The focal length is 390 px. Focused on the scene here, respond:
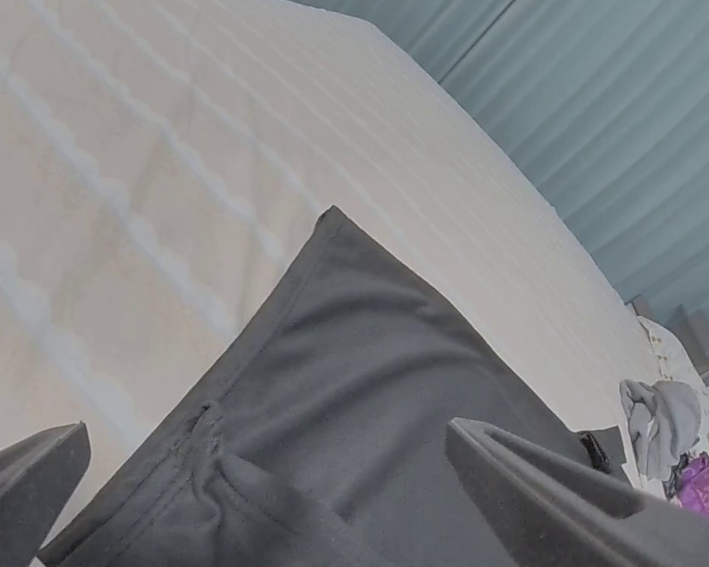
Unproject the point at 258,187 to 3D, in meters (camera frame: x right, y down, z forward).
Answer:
(-0.073, -0.074, 0.289)

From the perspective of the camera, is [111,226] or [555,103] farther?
[555,103]

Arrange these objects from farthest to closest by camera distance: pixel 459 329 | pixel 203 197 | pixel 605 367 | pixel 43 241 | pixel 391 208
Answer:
pixel 605 367
pixel 391 208
pixel 459 329
pixel 203 197
pixel 43 241

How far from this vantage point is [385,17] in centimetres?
138.8

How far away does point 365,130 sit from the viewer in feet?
1.643

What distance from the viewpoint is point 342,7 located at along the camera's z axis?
4.652 feet

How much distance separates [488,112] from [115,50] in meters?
1.503

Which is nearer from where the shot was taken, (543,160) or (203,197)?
(203,197)

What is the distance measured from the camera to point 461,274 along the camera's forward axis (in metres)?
0.448

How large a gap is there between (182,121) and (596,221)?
1.748 metres

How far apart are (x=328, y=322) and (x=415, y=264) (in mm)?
157

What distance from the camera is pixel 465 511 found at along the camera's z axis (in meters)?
0.252

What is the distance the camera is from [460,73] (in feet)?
4.657

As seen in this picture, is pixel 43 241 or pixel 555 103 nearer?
pixel 43 241

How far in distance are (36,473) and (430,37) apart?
1703 mm

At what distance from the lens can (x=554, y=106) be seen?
137.3cm

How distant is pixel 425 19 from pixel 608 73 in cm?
73.1

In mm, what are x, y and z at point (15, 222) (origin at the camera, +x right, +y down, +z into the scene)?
(-167, -28, 146)

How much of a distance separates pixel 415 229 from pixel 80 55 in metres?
0.367

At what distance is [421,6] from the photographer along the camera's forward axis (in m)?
1.325

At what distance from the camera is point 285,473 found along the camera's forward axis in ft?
0.601

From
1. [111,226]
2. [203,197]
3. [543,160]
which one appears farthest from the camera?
[543,160]

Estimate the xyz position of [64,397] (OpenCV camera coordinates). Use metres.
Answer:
(-0.120, 0.052, 0.135)
